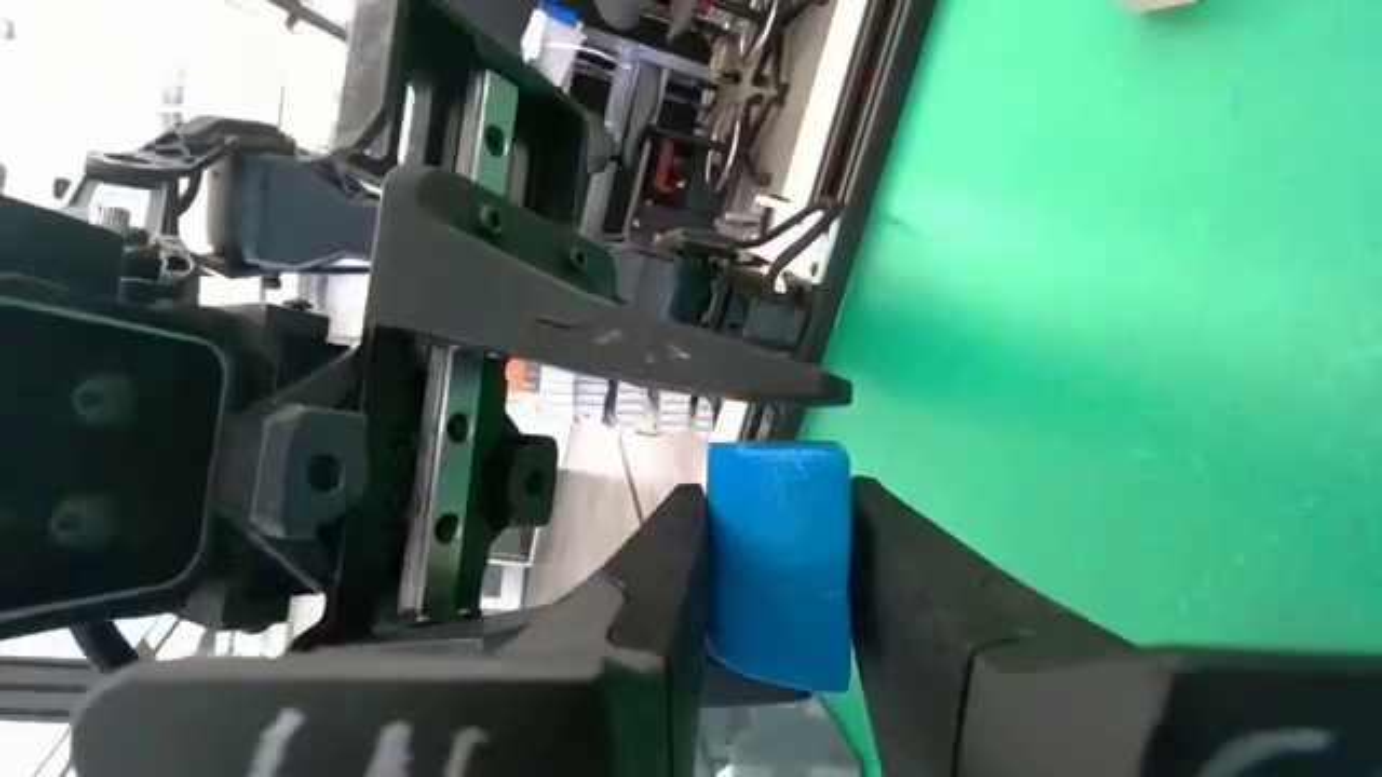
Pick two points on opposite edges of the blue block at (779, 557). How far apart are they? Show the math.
True size ≈ 3.1 cm
Opposite edges: (779, 443), (779, 683)
Size in the image = 683 − 443 = 240 px
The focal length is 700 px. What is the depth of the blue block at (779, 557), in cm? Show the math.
Distance from the camera = focal length × true size / size in the image = 700 × 3.1 / 240 = 9.0 cm
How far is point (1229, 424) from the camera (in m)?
0.222
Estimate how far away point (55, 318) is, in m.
0.096
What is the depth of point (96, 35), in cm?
326.9
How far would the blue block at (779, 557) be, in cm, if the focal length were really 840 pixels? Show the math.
Distance from the camera = focal length × true size / size in the image = 840 × 3.1 / 240 = 10.8 cm
